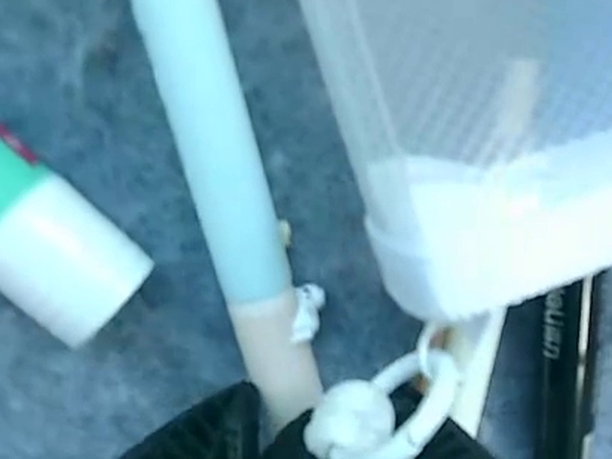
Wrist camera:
The spot at pixel column 337, row 438 and the pen at column 201, row 115 sit about 54 millimeters from each other.
Looking through the camera, the spot at pixel column 293, row 125 is about 110 millimeters away.
The distance between the lens and the pen at column 201, row 115 is 103 millimeters.
